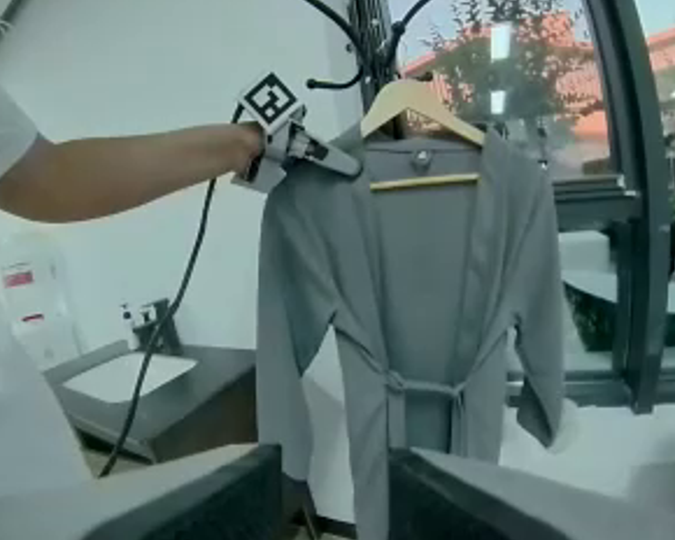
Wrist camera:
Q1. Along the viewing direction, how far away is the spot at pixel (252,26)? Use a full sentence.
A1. The camera sees the spot at pixel (252,26) at a depth of 32 in.

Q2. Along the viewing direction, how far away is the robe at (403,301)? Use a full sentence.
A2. The camera sees the robe at (403,301) at a depth of 21 in.

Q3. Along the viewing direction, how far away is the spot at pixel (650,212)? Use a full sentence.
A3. The camera sees the spot at pixel (650,212) at a depth of 29 in.

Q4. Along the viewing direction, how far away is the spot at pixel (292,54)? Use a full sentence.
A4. The camera sees the spot at pixel (292,54) at a depth of 31 in.

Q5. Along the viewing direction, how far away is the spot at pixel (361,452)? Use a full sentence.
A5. The camera sees the spot at pixel (361,452) at a depth of 21 in.

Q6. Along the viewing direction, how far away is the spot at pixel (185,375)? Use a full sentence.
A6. The camera sees the spot at pixel (185,375) at a depth of 35 in.

